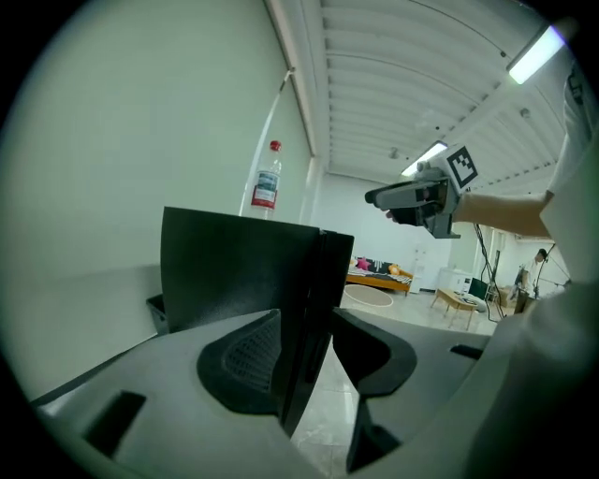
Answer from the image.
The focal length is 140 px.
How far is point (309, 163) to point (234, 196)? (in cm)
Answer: 222.5
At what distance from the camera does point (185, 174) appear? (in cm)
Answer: 46.7
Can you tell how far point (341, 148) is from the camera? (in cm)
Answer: 268.1
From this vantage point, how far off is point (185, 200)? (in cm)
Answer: 50.4
